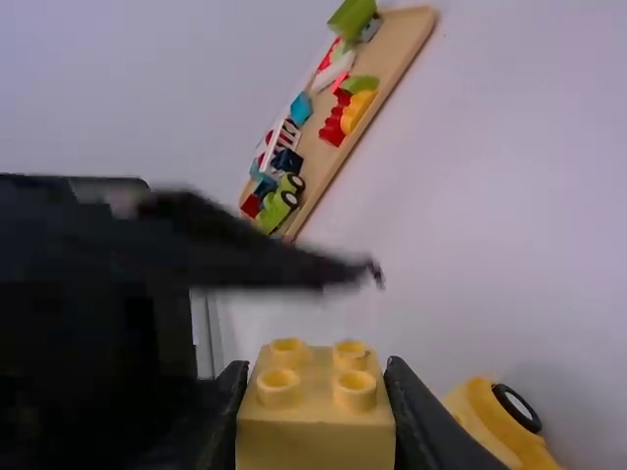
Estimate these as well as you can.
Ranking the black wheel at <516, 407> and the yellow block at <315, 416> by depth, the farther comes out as the black wheel.
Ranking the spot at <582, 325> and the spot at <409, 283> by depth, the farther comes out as the spot at <409, 283>.
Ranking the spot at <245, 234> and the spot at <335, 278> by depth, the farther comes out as the spot at <245, 234>.
